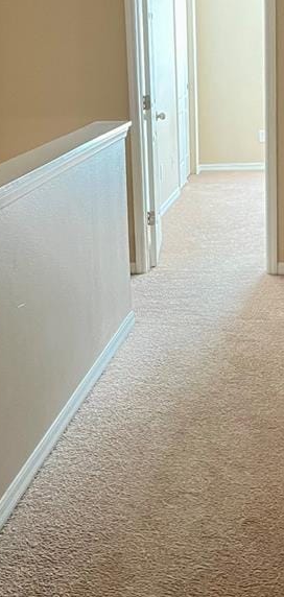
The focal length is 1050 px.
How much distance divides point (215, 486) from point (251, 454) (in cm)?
26

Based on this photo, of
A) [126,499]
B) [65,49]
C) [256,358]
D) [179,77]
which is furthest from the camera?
[179,77]

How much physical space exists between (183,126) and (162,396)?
16.5ft

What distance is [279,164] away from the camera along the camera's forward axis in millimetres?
5654

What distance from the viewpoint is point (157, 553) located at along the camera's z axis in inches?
115

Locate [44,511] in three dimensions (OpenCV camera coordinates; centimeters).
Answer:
(-30, 65, 320)

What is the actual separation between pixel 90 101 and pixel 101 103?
0.07 metres

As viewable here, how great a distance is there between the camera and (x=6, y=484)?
10.4 feet

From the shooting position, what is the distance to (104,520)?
3.12 m

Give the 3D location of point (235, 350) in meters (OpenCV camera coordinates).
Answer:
(0.40, 0.22, 4.57)

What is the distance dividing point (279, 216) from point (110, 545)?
3.10 meters

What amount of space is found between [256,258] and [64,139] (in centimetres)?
220

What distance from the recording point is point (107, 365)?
445 centimetres

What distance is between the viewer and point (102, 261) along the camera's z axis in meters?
4.43

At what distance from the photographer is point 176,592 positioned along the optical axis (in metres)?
2.72

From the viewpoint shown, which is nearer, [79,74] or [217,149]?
[79,74]

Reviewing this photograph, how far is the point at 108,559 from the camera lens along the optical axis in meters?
2.89

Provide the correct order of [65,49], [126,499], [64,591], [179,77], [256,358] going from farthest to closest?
[179,77], [65,49], [256,358], [126,499], [64,591]

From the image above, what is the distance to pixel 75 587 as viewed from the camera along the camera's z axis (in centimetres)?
276

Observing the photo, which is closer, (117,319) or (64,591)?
(64,591)

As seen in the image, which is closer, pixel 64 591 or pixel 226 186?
pixel 64 591

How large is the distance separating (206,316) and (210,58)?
461cm

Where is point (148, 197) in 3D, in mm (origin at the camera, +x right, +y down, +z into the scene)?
(38, -573, 5946)
